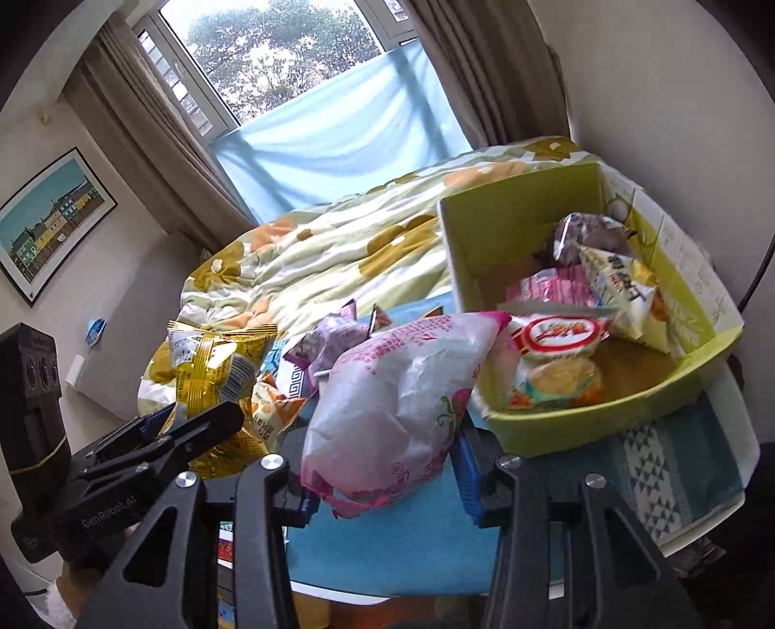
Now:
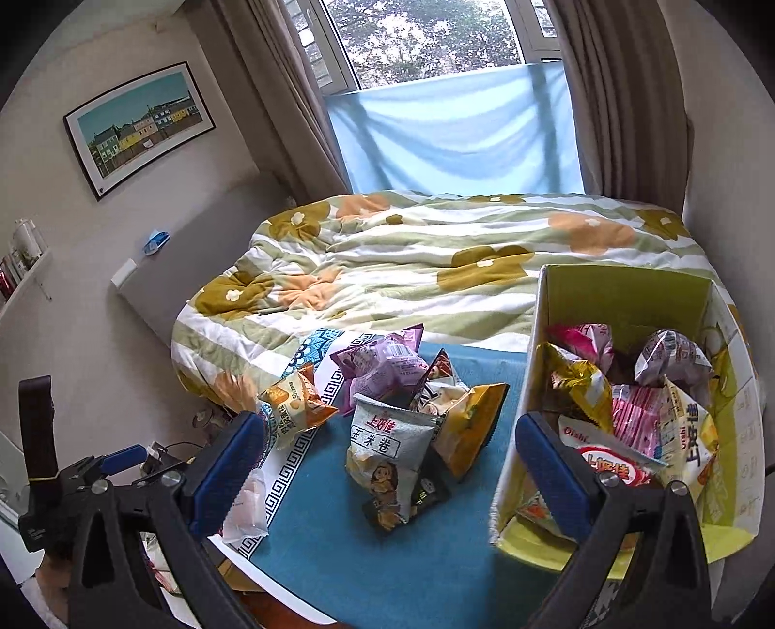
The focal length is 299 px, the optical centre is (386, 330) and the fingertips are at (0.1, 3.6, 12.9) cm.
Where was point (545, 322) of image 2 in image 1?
[456, 245]
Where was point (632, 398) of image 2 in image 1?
[557, 276]
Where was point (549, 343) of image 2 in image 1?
[467, 264]
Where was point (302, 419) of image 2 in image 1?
[277, 420]
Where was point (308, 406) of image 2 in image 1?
[278, 405]
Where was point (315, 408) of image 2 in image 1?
[285, 405]
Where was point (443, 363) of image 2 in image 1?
[380, 315]
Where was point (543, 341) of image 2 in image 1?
[461, 262]
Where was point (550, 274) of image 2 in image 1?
[446, 205]
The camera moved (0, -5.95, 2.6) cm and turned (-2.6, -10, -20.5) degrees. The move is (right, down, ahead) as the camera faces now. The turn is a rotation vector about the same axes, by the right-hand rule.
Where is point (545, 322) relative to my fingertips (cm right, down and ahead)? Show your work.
Match in image 1: (456, 245)
Lens distortion: large, but it mostly cancels out here
Corrected for the turn = (456, 245) rotated by (2.6, 10, 20.5) degrees = (545, 266)
Disparity in y = 266 - 322 = -56 px
Pixels from centre = 266 - 330 = -64 px
Depth = (focal length · move down - pixels from centre · move ahead) / disparity = (299 · (-5.95) - (-64) · 2.6) / (-56) = (-1779.05 - (-166.4)) / (-56) = -1612.65 / (-56) = 28.8 cm
Right of the camera ≈ 17.0 cm
Down from the camera ≈ -0.8 cm
From the fingertips = (right, down, depth) - fingertips = (17.0, -0.8, 28.8) - (0.1, 3.6, 12.9) = (16.9, -4.4, 15.9) cm
Between the fingers? no
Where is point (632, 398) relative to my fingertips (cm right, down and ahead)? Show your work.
Match in image 1: (557, 276)
Lens distortion: too large to triangulate
Depth ≈ 20.9 cm
Right of the camera ≈ 23.7 cm
Down from the camera ≈ 6.7 cm
From the fingertips = (right, down, depth) - fingertips = (23.7, 6.7, 20.9) - (0.1, 3.6, 12.9) = (23.6, 3.1, 8.0) cm
Between the fingers? no
